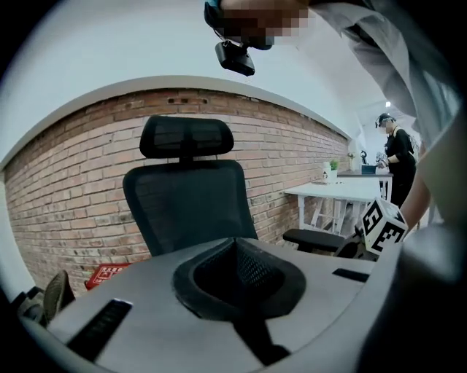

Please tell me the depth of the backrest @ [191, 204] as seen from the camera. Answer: 43.9 centimeters.
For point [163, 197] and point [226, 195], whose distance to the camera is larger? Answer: Point [226, 195].
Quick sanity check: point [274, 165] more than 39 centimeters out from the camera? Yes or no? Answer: Yes.
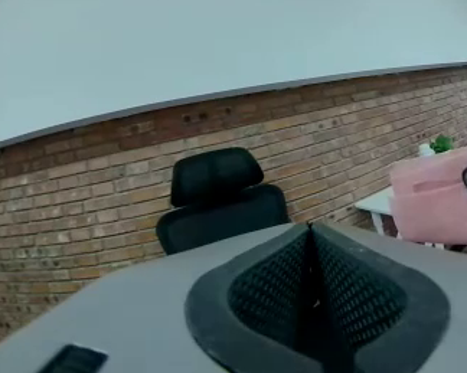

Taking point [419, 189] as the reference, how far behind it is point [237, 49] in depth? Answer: 90.6 centimeters.
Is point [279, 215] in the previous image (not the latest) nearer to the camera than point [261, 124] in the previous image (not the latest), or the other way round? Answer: Point [261, 124] in the previous image (not the latest).
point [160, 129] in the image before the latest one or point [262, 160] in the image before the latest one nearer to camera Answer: Point [160, 129] in the image before the latest one.
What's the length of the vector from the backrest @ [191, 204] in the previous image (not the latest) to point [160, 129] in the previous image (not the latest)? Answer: 32.3 centimeters.
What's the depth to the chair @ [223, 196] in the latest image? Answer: 110.0 centimeters.
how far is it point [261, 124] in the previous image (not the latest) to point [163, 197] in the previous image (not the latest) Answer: 77.5 centimeters.
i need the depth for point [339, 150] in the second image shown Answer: 122.1 centimeters.
